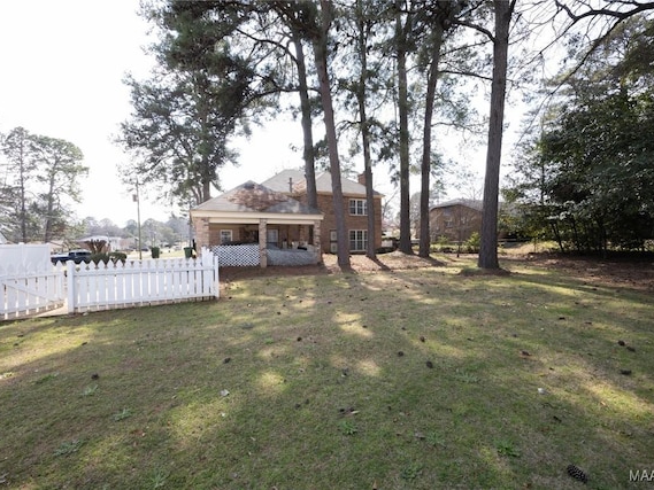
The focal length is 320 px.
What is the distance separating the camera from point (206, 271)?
777cm

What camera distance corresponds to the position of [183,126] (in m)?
24.9

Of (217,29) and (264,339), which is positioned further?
(217,29)

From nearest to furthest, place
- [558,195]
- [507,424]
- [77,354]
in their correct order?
[507,424]
[77,354]
[558,195]

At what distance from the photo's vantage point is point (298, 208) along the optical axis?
15709 millimetres

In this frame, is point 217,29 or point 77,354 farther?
point 217,29

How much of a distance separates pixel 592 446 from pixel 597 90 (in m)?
13.3

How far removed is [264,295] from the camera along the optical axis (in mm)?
8517

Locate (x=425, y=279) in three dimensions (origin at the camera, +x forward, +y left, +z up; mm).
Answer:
(10630, -3321, -1156)

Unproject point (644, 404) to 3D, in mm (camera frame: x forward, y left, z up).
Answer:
(2777, -2833, -1426)

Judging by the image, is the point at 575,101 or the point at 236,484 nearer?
the point at 236,484

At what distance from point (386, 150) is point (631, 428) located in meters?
15.5

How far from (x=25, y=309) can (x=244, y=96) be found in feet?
39.1

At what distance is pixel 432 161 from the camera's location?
1930cm

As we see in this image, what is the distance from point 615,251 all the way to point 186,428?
22378mm

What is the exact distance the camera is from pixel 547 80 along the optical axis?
11.6m

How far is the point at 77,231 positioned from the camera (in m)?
42.4

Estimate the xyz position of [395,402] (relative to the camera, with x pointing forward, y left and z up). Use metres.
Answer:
(2.93, -0.64, -1.45)

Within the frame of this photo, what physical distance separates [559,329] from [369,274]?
760 cm

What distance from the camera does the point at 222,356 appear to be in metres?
4.18

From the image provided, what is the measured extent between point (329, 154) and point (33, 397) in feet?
45.3

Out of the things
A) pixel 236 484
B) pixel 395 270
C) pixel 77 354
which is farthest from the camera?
pixel 395 270

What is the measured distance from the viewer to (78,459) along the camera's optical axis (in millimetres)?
2331
